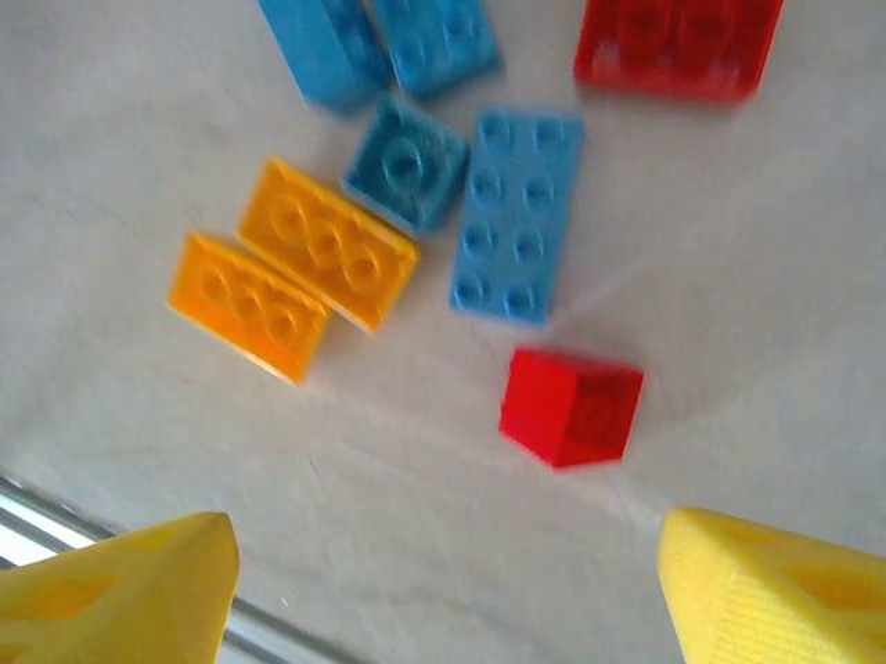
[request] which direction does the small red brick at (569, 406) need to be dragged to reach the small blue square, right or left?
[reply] left
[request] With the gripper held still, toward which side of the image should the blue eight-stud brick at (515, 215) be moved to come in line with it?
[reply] left
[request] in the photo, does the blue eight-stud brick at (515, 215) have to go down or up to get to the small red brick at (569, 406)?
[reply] down
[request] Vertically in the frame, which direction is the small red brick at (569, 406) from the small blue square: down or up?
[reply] down
